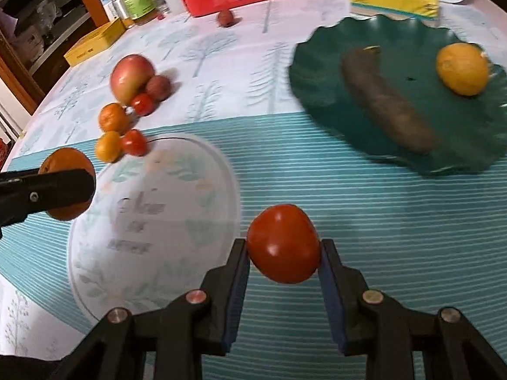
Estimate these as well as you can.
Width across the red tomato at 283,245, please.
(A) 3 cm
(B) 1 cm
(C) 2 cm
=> A
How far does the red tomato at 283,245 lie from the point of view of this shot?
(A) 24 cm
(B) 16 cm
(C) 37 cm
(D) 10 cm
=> D
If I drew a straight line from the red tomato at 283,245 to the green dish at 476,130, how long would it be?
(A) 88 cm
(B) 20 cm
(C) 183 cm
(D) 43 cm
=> B
